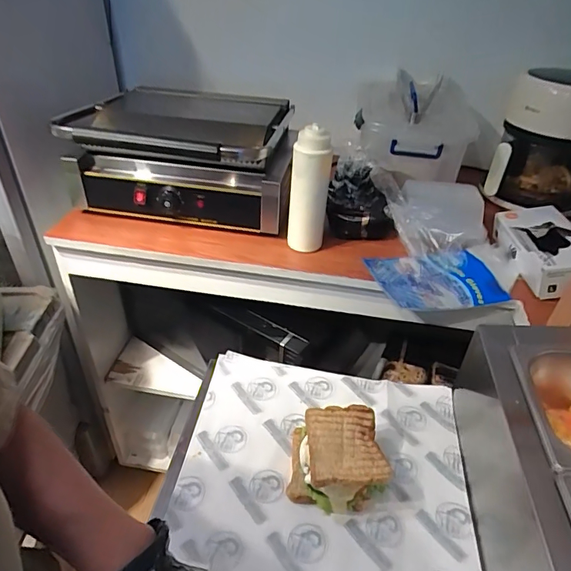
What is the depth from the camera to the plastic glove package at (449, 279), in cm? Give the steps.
Edge pixels: (376, 282), (516, 267)
Real size across the view ≈ 25.0 cm
Size in the image = √((516 - 376)² + (282 - 267)²) = 141 px
Focal length ≈ 440 px
Depth = focal length × real size / size in the image = 440 × 25.0 / 141 = 78.0 cm
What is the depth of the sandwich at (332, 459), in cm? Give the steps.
Edge pixels: (339, 406), (339, 514)
Real size across the view ≈ 13.2 cm
Size in the image = 514 - 406 = 108 px
Depth = focal length × real size / size in the image = 440 × 13.2 / 108 = 53.8 cm
